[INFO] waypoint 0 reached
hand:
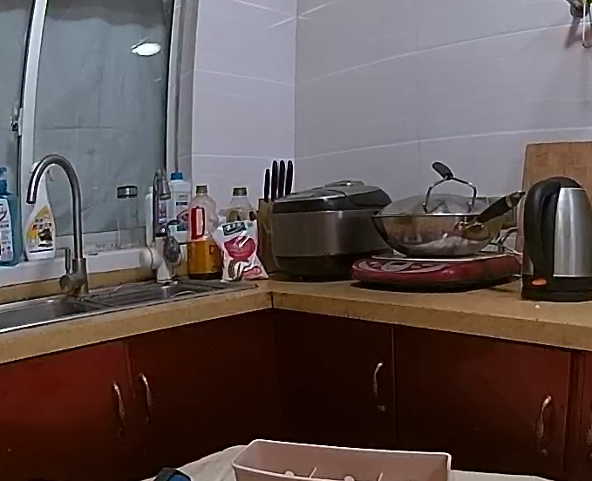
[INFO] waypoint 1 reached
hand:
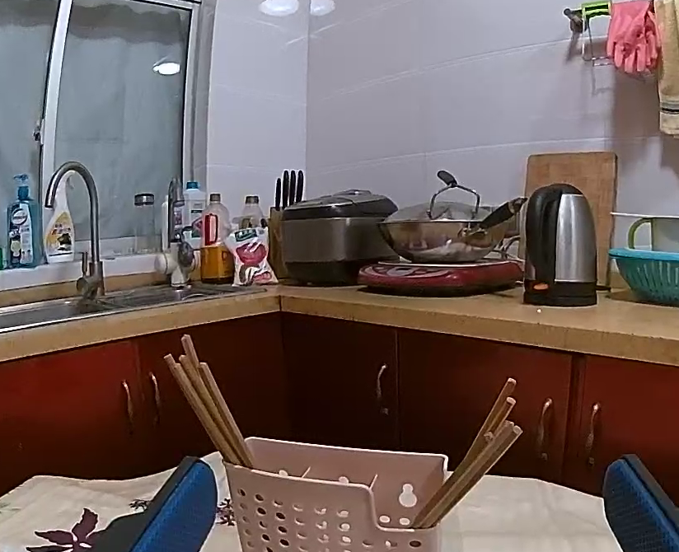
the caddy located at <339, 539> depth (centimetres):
37
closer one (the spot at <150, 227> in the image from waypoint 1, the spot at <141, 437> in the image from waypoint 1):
spot at <141, 437> in the image from waypoint 1
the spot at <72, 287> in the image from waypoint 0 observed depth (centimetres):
135
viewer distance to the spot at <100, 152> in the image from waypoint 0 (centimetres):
174
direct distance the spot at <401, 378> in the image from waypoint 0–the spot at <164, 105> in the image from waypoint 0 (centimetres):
137
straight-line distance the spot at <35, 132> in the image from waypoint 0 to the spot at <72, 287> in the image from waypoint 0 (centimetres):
59
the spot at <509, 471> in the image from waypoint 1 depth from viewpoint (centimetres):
79
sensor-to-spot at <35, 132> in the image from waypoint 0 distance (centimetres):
158
